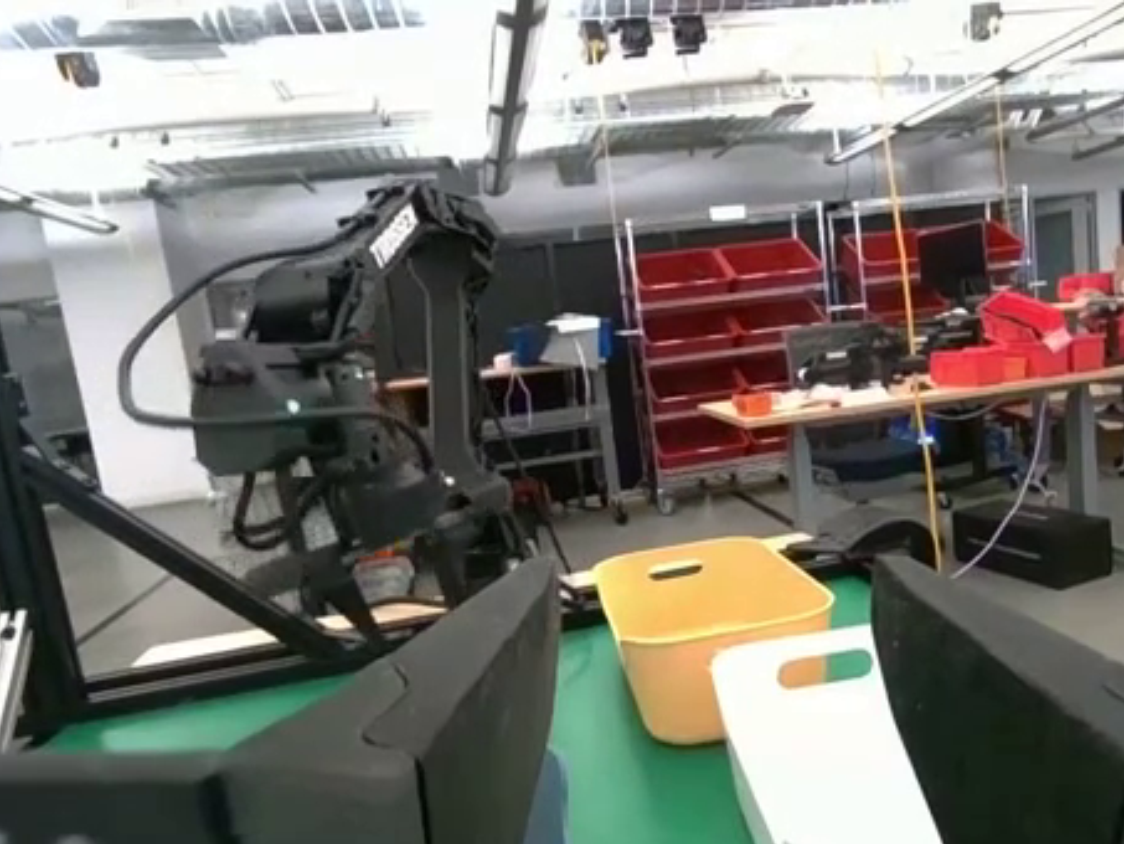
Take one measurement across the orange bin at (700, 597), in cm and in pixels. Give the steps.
Actual size ~ 14.1 cm
Opposite edges: (624, 662), (829, 594)
Size in the image = sqrt((829 - 624)**2 + (662 - 594)**2) = 216 px
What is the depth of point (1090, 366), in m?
2.592
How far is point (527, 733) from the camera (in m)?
0.085
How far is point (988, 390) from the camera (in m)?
2.537
